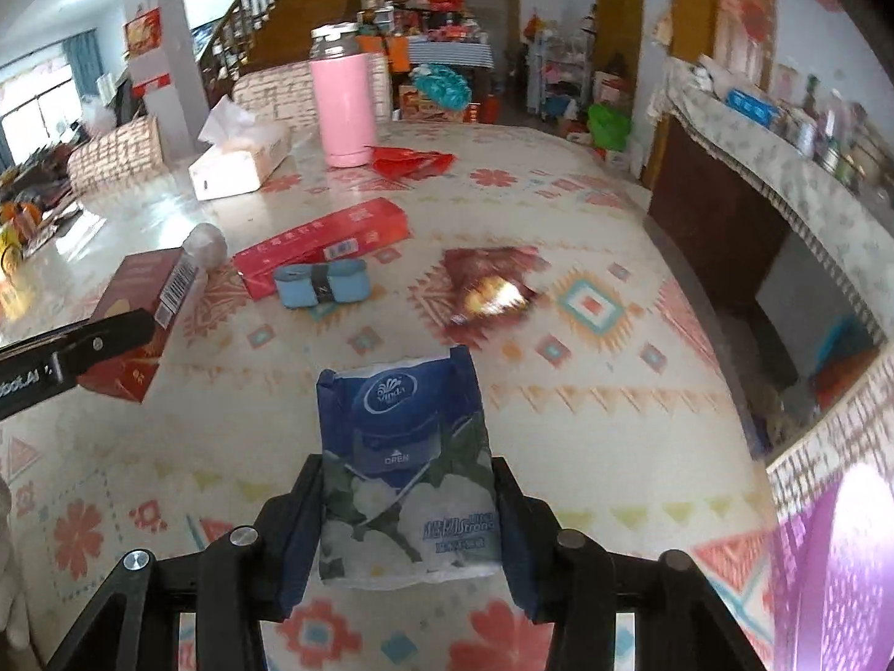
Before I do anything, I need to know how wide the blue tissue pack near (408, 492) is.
49 mm
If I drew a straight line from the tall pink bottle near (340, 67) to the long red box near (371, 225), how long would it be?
The distance is about 224 mm.
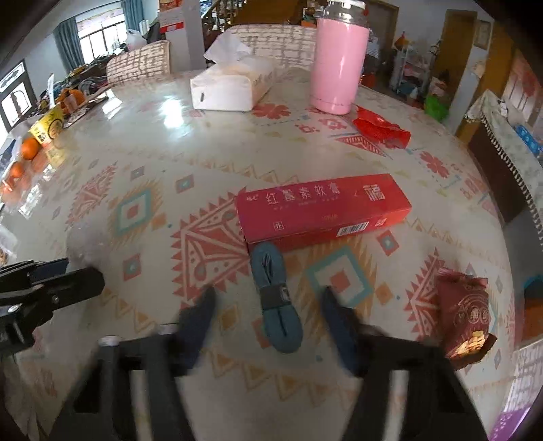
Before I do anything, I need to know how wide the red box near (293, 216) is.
44 mm
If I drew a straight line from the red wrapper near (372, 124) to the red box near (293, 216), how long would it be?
The distance is about 194 mm.
